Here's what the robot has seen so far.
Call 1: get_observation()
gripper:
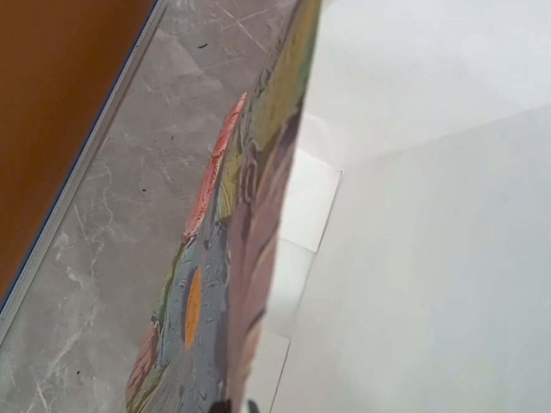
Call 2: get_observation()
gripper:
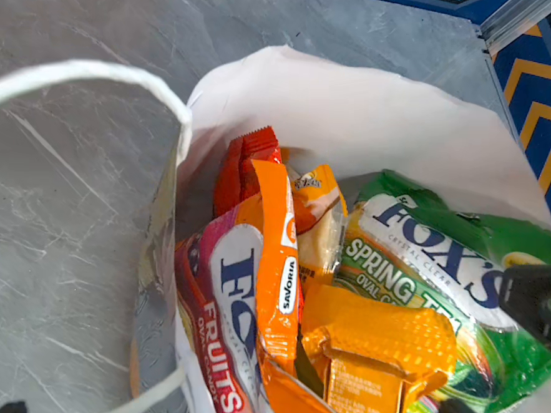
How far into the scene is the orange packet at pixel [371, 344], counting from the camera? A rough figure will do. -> Approximately 211 mm.
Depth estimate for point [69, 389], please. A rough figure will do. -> Looks like 326 mm.
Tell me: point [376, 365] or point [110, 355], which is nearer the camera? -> Point [376, 365] is nearer.
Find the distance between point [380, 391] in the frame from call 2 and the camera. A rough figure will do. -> Roughly 205 mm.
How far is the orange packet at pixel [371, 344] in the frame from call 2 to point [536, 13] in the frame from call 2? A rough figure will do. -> Roughly 788 mm in a straight line.
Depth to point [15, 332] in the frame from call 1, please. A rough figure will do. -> Around 370 mm.
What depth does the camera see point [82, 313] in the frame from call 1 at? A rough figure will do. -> That's 374 mm.
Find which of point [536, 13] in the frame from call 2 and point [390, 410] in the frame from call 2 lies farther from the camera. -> It's point [536, 13] in the frame from call 2.
